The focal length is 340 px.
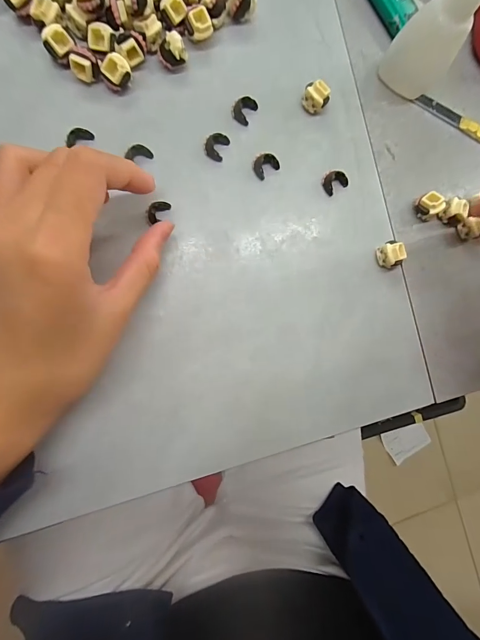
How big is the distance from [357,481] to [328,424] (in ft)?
0.821

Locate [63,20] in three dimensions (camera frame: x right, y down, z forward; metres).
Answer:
(-0.100, -0.170, 0.194)

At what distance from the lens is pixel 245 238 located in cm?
21.4

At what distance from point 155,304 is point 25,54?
0.163 meters

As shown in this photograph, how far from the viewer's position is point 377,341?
0.744ft

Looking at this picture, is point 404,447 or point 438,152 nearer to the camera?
point 438,152

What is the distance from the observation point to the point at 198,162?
0.211 meters

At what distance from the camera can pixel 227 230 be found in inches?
8.33

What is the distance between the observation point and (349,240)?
0.737ft

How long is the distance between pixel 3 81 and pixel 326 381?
260mm

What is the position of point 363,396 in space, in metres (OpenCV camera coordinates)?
(0.079, 0.049, 0.220)

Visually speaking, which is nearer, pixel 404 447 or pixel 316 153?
pixel 316 153

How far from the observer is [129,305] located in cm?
17.4

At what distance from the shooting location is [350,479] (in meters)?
0.398

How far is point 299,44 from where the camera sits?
0.225m

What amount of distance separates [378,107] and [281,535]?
0.392 m

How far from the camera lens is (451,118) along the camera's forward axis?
240 mm

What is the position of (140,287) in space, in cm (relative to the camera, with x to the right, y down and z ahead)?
(-5.1, -1.7, 17.8)

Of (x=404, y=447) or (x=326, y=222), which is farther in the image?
(x=404, y=447)

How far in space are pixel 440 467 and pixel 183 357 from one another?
1.116 meters

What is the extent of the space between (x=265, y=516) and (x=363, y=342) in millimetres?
250

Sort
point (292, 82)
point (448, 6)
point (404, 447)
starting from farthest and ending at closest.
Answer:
point (404, 447), point (292, 82), point (448, 6)

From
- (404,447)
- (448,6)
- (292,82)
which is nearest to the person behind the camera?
(448,6)
